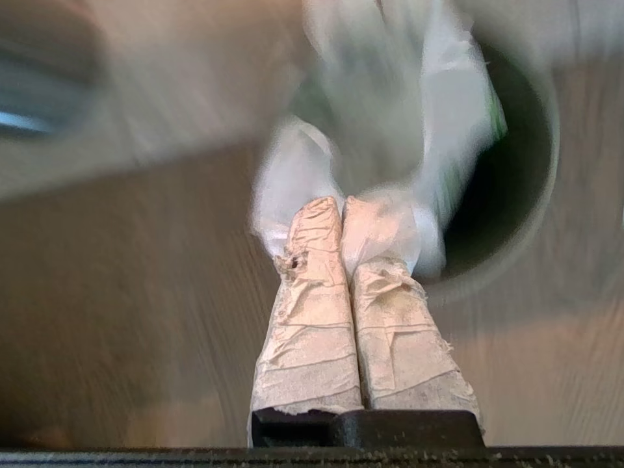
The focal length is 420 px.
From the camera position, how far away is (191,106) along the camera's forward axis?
59.5cm

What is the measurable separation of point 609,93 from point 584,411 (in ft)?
1.71

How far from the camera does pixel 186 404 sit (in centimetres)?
66.2

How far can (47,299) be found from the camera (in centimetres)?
62.6

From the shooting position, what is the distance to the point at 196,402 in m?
0.66

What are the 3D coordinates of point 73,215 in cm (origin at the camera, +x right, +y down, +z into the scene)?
(-35.4, -2.7, 60.9)

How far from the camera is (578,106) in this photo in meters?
0.62

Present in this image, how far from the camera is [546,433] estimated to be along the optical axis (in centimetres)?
73.5

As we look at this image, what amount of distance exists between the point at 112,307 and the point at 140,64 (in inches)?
14.16

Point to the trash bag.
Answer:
[392, 130]

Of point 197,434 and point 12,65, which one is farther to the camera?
point 197,434

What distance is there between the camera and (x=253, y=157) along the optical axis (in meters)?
0.61

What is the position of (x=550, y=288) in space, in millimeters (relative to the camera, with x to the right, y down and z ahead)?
(377, 88, 673)

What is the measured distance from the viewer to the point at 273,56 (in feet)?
1.93

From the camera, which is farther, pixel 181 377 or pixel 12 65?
pixel 181 377

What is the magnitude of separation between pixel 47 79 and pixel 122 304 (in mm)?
329

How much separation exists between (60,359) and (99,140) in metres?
0.34
